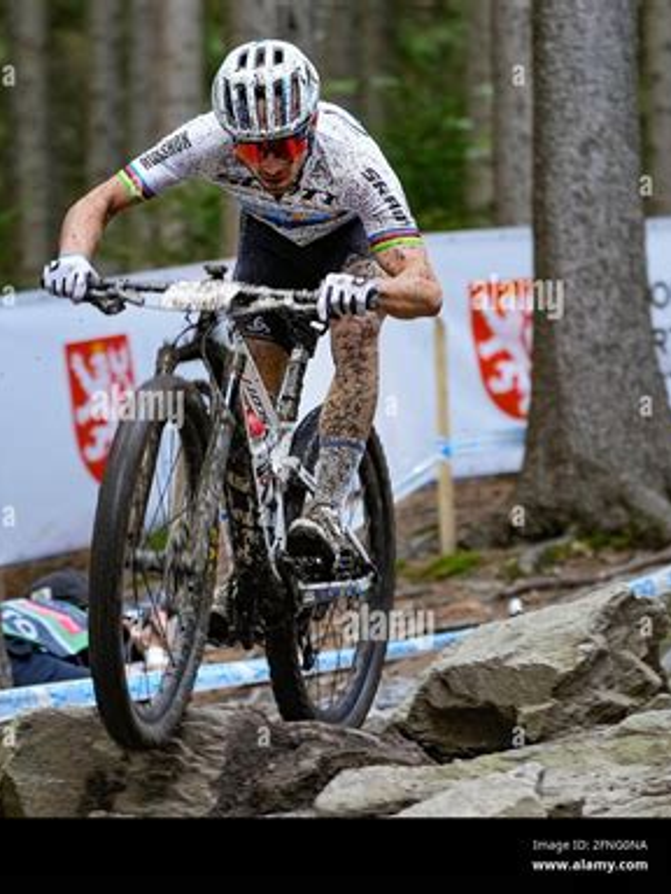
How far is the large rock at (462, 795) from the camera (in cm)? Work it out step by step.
Edges: (396, 815), (546, 810)
Real size ~ 38.7 cm
Size in the image = sqrt((546 - 396)**2 + (815 - 810)**2) = 150 px
Focal length ~ 2280 px
Distance from the camera = focal length * real size / size in the image = 2280 * 38.7 / 150 = 588.2 cm
